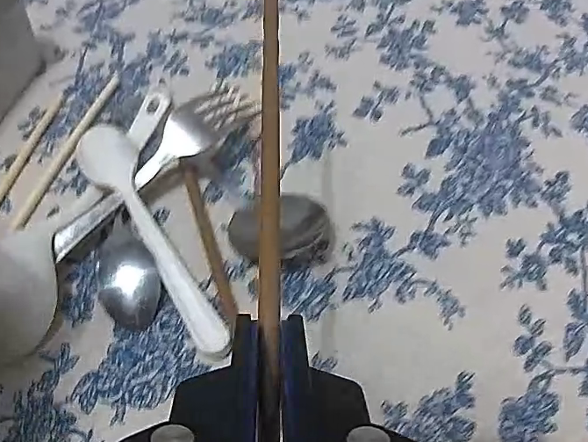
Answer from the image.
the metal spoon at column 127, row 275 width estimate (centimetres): 3.1
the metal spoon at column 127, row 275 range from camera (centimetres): 23.7
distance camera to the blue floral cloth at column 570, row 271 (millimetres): 222
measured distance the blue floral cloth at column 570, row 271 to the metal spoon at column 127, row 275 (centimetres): 20.4
